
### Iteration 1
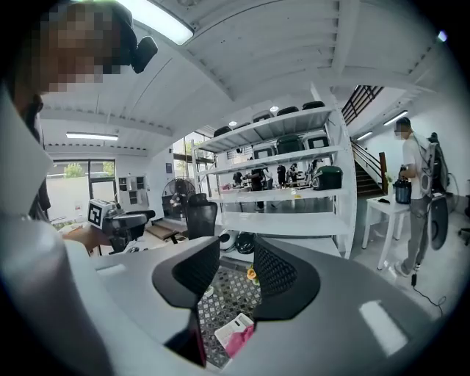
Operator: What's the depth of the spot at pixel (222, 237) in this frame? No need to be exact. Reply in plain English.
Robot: Around 1.7 m.
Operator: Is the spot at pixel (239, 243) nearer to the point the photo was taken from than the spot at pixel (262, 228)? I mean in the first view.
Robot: no
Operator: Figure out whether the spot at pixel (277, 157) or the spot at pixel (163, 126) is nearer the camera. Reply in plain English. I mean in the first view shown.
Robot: The closer one is the spot at pixel (277, 157).

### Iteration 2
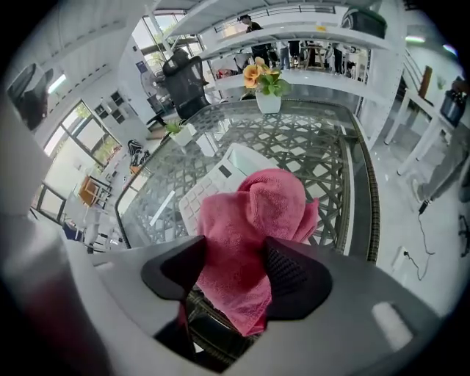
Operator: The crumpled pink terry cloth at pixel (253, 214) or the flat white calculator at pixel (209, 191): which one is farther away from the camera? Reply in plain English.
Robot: The flat white calculator is more distant.
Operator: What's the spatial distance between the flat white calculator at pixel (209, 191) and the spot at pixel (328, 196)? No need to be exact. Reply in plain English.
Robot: Around 0.2 m.
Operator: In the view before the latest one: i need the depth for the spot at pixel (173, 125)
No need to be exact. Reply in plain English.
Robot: Close to 2.5 m.
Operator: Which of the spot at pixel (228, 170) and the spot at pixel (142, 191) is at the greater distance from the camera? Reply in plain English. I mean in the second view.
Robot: That's the spot at pixel (142, 191).
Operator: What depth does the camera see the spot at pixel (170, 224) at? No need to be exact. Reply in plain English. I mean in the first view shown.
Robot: About 3.1 m from the camera.
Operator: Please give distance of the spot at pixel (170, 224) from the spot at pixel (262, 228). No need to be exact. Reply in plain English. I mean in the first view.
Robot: That's roughly 3.1 m.
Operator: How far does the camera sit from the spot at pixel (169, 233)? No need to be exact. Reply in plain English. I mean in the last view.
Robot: Maybe 0.2 m.
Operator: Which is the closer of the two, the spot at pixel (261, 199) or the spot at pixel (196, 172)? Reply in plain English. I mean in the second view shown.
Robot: The spot at pixel (261, 199), I think.
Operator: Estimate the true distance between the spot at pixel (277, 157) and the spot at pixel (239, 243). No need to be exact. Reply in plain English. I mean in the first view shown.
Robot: Straight line: 1.3 m.
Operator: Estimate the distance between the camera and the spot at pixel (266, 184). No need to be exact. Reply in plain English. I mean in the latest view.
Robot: Its depth is about 0.1 m.
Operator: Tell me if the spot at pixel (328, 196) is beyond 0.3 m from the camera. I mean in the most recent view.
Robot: no
